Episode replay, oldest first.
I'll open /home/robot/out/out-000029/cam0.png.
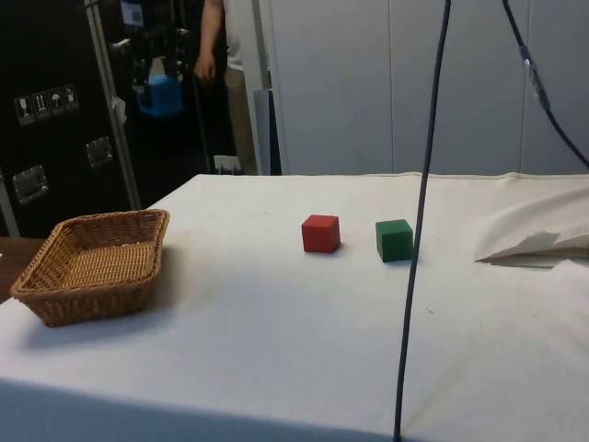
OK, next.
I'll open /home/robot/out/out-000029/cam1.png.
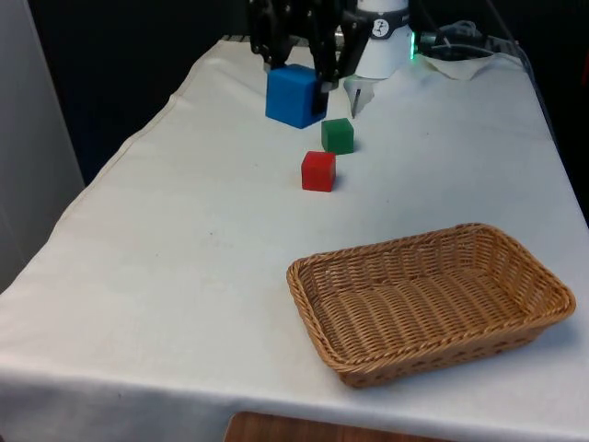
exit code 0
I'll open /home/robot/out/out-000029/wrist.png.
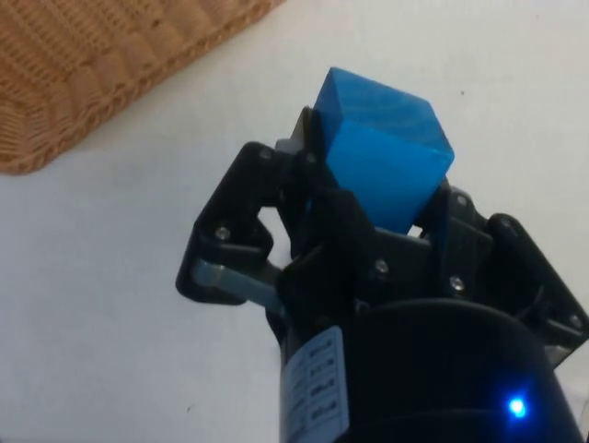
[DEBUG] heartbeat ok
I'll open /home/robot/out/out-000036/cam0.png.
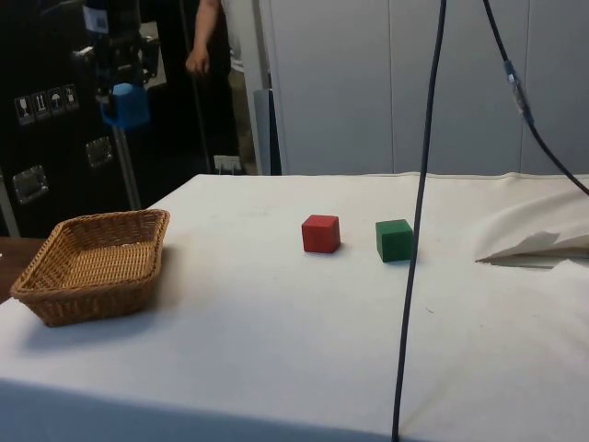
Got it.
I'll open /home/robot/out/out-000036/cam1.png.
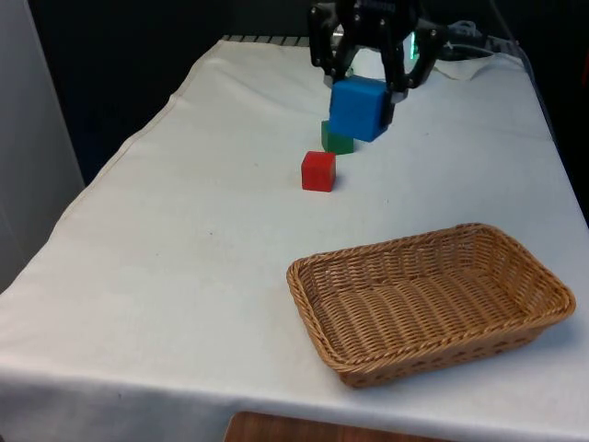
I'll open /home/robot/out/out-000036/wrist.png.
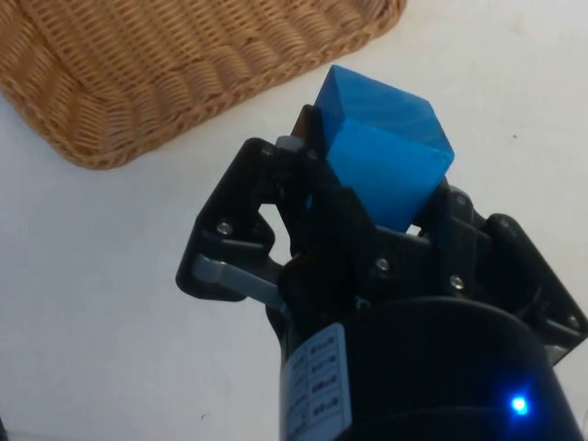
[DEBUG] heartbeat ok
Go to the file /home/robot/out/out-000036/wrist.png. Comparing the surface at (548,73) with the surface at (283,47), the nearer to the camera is the surface at (283,47).
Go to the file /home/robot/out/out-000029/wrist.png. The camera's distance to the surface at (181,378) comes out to 26.4 inches.
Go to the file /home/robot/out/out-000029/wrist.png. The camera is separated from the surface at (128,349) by 24.9 inches.
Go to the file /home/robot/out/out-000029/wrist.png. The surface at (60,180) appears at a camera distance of 20.2 inches.
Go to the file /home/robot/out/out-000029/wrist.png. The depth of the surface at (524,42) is 20.0 inches.
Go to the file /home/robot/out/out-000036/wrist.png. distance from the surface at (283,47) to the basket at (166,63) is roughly 3.8 inches
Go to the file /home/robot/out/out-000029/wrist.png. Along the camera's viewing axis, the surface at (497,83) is 20.7 inches out.
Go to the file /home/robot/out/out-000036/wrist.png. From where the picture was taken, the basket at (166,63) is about 17.9 inches away.
